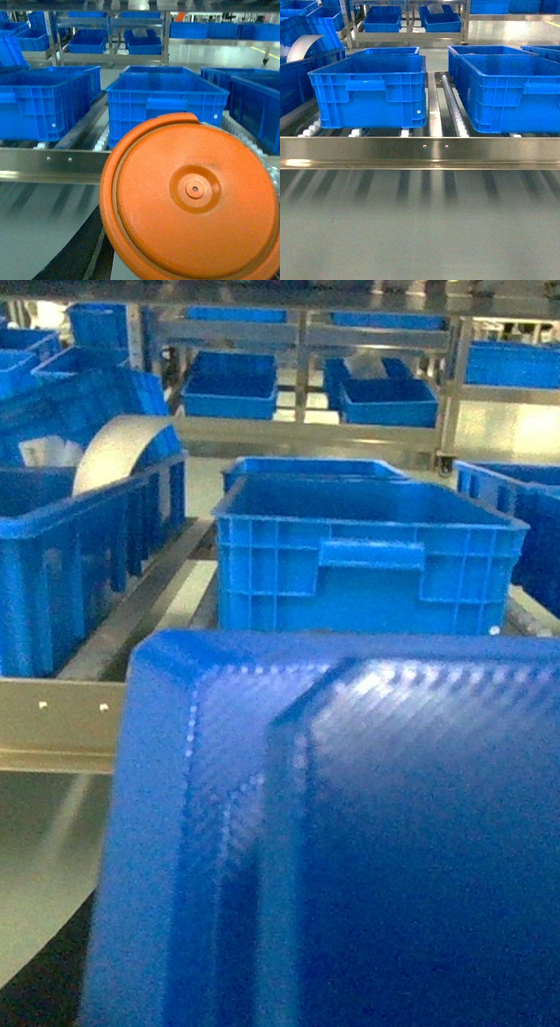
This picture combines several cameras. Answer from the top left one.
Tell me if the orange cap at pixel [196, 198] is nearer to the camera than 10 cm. yes
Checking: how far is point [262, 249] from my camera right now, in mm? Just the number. 62
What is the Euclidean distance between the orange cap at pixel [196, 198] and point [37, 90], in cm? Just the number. 65.5
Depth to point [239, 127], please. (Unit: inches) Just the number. 38.6
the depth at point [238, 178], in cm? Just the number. 6.7
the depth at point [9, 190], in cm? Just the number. 103.1
